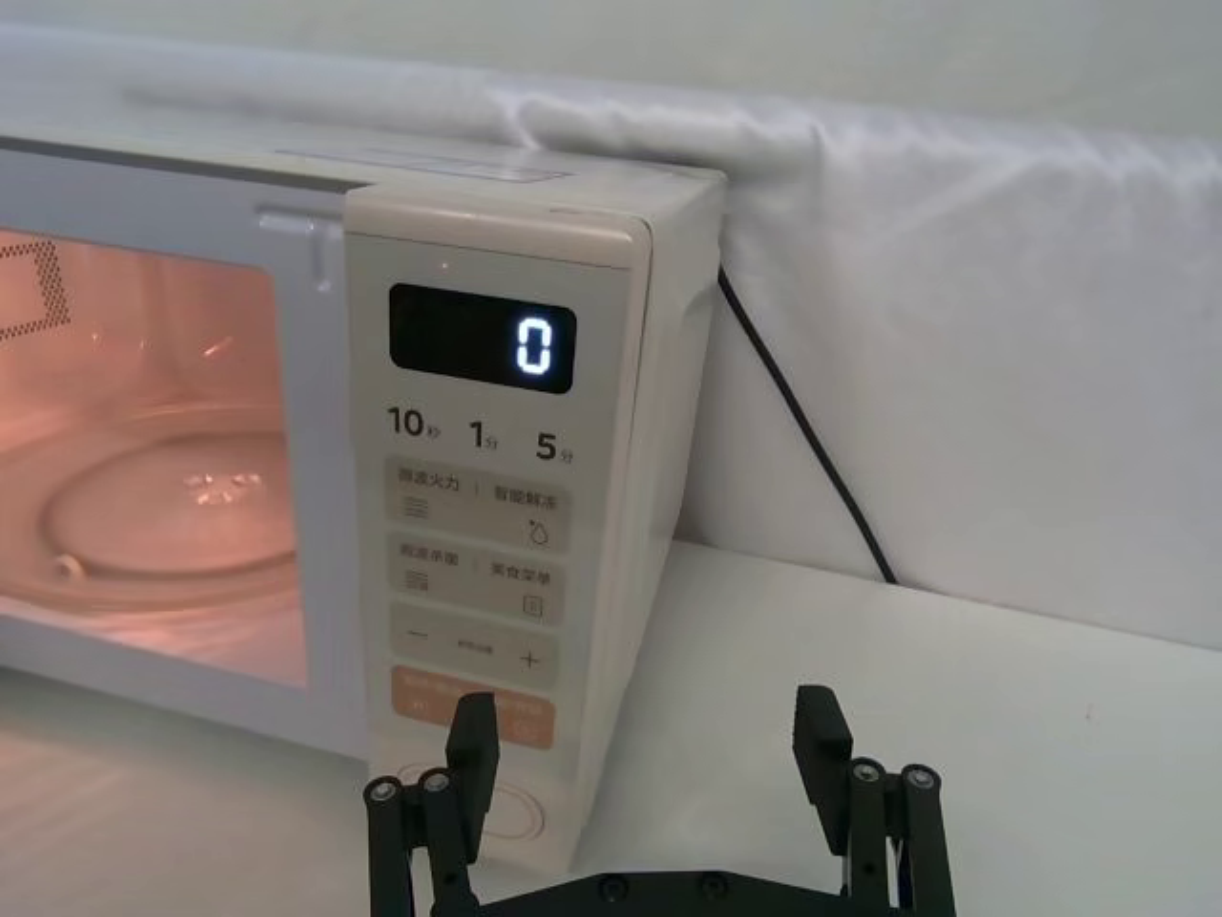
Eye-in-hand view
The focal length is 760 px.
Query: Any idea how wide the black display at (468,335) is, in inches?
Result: 0.9 in
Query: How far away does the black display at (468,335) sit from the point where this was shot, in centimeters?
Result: About 20.3 cm.
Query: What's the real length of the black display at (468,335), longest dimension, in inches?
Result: Looks like 2.0 in.
